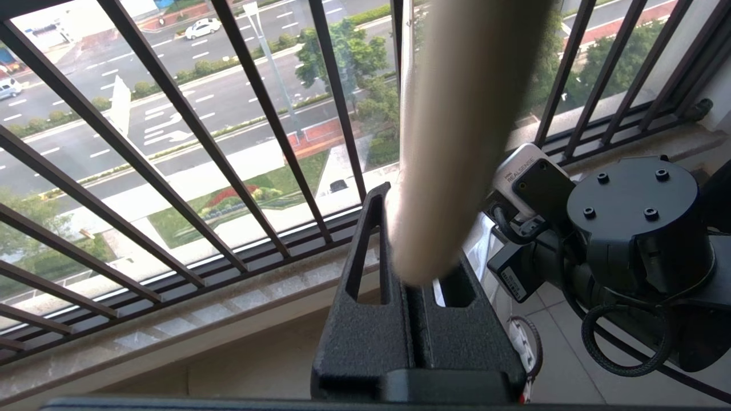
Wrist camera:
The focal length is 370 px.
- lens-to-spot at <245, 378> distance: 1.23 meters
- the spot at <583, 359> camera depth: 1.24 meters
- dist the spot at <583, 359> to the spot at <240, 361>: 1.14 meters
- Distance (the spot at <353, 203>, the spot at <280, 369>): 0.60 meters
